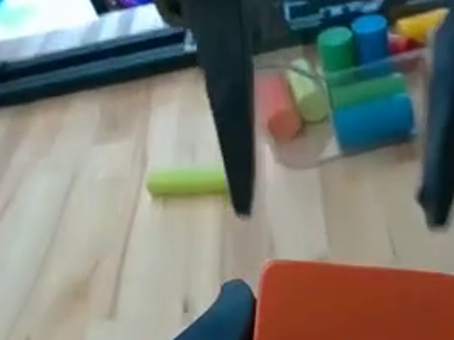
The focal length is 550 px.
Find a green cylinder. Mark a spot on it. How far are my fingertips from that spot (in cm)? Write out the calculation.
Where the fingertips would meet: pixel (333, 312), depth ≈ 11.0 cm
Green cylinder: pixel (336, 44), depth ≈ 46.5 cm
Ahead = object depth − fingertip depth = 46.5 − 11.0 = 35.5 cm
Right of the fingertips ≈ 3.5 cm
Down from the fingertips ≈ -16.5 cm
Straight-line distance = √(ahead² + right² + down²) = √(35.5² + 3.5² + (-16.5)²) = 39.3 cm
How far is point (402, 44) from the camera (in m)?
0.498
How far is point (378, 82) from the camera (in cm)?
45.9
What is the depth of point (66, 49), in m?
0.673
